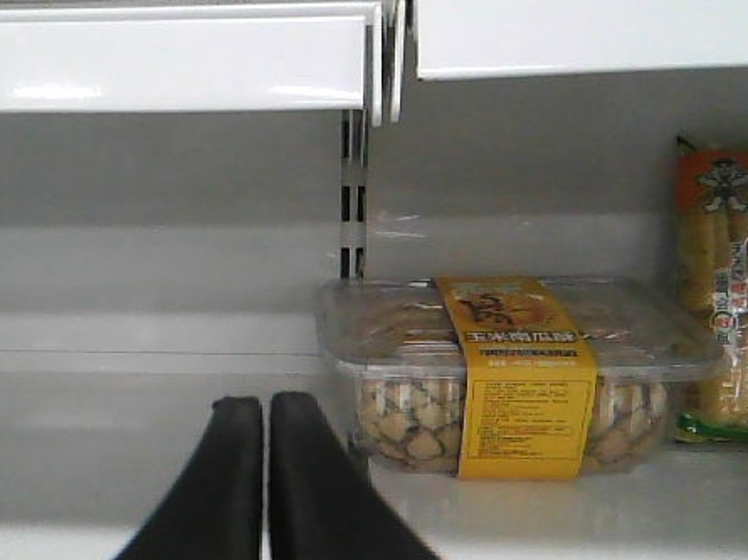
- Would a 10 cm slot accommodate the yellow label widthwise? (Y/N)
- Y.
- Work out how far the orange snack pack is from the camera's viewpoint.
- 54.5 cm.
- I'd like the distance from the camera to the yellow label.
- That's 47.7 cm.
